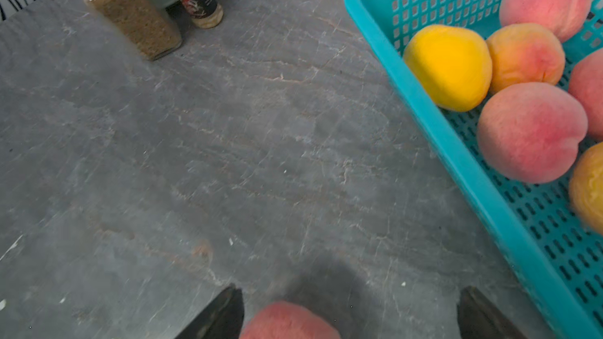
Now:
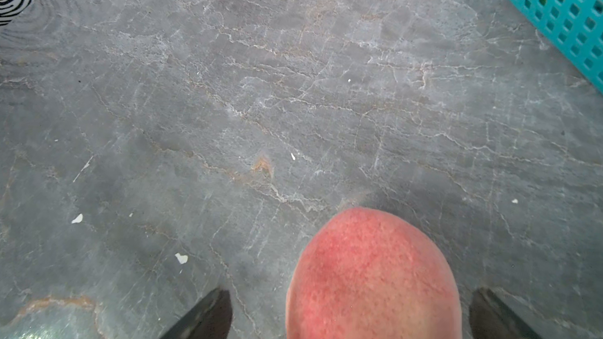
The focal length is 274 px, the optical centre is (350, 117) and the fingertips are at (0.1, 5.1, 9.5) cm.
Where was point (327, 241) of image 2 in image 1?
out of view
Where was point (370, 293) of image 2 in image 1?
out of view
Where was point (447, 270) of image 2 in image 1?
out of view
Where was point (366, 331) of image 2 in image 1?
out of view
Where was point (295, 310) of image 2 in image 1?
out of view
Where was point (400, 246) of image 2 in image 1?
out of view
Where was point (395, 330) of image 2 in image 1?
out of view
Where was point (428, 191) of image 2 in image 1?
[341, 276]
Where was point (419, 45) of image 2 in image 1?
[343, 145]
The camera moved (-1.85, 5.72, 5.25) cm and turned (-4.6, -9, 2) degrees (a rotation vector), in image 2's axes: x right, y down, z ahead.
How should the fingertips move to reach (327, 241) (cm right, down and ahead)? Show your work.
In image 1: out of view, so can't triangulate
Estimated depth ≈ 12.4 cm
Right of the camera ≈ -1.0 cm
Down from the camera ≈ 5.3 cm
Offset = (right, down, depth) - fingertips = (-1.0, 5.3, 12.4) - (0.1, 5.1, 9.5) = (-1.1, 0.2, 2.9) cm
Would closing now pinch that exact spot? no
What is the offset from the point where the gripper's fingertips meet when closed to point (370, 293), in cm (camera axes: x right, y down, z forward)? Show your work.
In image 1: out of view, so can't triangulate
Estimated depth ≈ 10.2 cm
Right of the camera ≈ 0.8 cm
Down from the camera ≈ 6.2 cm
Offset = (right, down, depth) - fingertips = (0.8, 6.2, 10.2) - (0.1, 5.1, 9.5) = (0.7, 1.1, 0.7) cm
Would closing now pinch that exact spot? maybe
